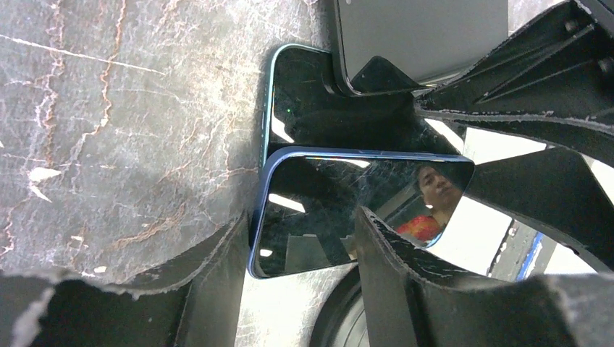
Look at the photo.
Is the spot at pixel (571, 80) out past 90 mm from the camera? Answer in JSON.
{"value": true}
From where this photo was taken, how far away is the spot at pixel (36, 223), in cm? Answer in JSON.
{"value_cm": 11.0}
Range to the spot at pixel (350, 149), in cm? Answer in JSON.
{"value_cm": 16.7}
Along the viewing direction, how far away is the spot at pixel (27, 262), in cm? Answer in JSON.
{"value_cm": 11.1}
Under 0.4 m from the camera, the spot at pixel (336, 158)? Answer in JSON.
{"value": true}
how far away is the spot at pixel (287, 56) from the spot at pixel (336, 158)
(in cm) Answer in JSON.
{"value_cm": 5.3}
